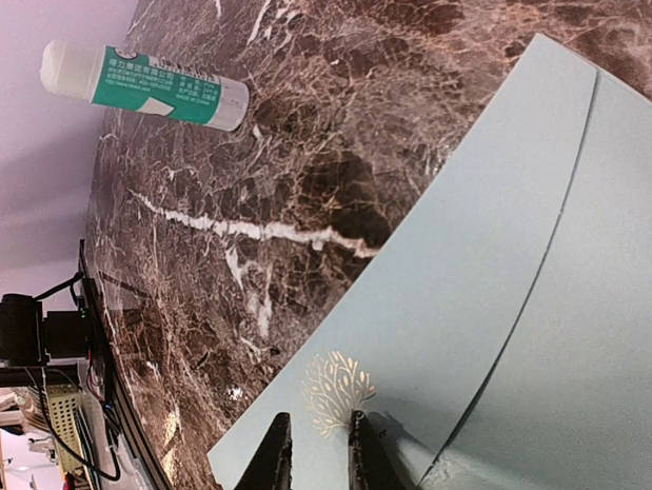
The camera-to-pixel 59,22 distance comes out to 36 centimeters.
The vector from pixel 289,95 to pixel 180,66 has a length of 5 centimeters.
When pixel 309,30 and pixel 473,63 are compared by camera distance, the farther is pixel 309,30.
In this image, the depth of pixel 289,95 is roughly 13 centimeters.
